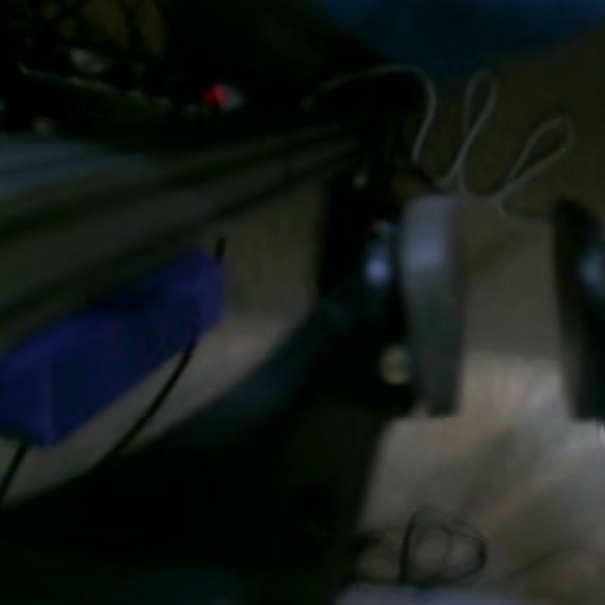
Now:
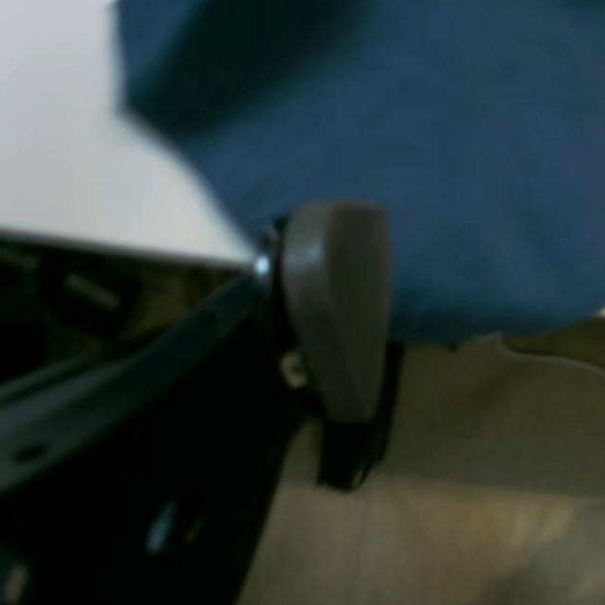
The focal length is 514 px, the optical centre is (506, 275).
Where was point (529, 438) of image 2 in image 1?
[525, 308]
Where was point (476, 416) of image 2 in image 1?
[472, 285]
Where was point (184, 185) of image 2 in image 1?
out of view
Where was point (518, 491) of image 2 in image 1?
[513, 358]
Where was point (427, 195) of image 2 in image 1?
out of view
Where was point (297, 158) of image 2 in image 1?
out of view
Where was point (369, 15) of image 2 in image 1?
out of view
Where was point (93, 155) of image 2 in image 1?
out of view
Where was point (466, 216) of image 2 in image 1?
out of view
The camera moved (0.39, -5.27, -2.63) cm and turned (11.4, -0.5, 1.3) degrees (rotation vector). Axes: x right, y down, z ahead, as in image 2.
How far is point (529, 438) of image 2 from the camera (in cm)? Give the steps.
In image 1: (525, 308)
Lens distortion: small
Without the rotation = (525, 308) rotated by (-11.4, 0.5, -1.3) degrees = (532, 413)
Parallax in y = 413 - 438 = -25 px
Pixels from centre = 413 - 275 = 138 px
Depth = (focal length * move down - pixels from centre * move ahead) / parallax = (514 * (-5.27) - 138 * (-2.63)) / (-25) = (-2708.78 - (-362.94)) / (-25) = -2345.84 / (-25) = 93.8 cm
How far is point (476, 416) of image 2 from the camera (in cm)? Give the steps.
In image 1: (472, 285)
Lens distortion: small
Without the rotation = (472, 285) rotated by (-11.4, 0.5, -1.3) degrees = (477, 390)
Parallax in y = 390 - 416 = -26 px
Pixels from centre = 390 - 275 = 115 px
Depth = (focal length * move down - pixels from centre * move ahead) / parallax = (514 * (-5.27) - 115 * (-2.63)) / (-26) = (-2708.78 - (-302.45)) / (-26) = -2406.33 / (-26) = 92.6 cm
